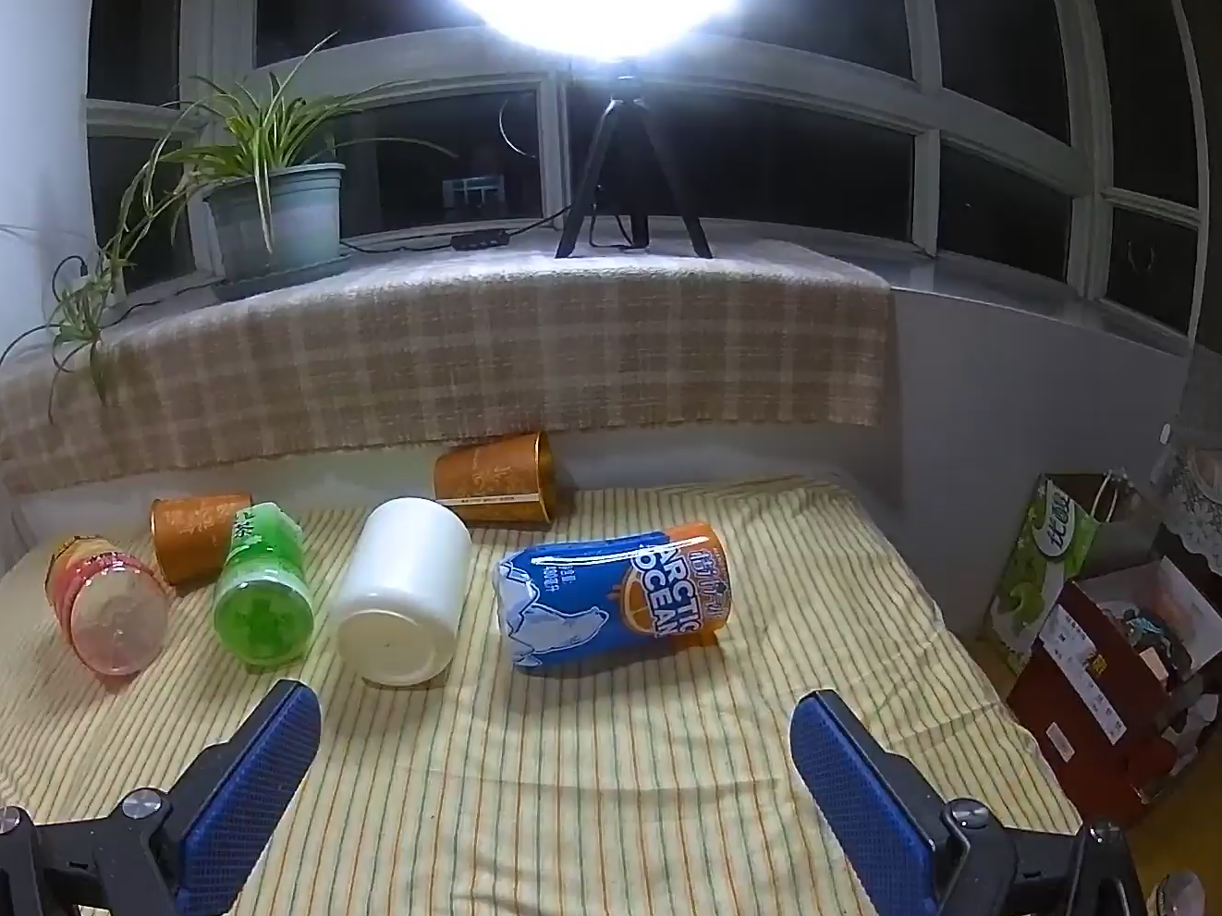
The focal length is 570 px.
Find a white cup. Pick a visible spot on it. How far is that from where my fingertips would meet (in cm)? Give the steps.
Where the fingertips would meet: at (556, 675), depth ~ 12.9 cm
White cup: at (399, 602), depth ~ 27.0 cm
Forward = object depth - fingertip depth = 27.0 - 12.9 = 14.1 cm
Right of the fingertips ~ -7.5 cm
Down from the fingertips ~ 0.4 cm
Distance = sqrt(forward**2 + right**2 + down**2) = sqrt(14.1**2 + (-7.5)**2 + 0.4**2) = 16.0 cm
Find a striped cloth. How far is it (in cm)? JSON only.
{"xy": [594, 873], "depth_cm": 20.3}
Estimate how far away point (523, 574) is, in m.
0.287
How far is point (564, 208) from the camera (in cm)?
98.3
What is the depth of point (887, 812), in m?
0.065
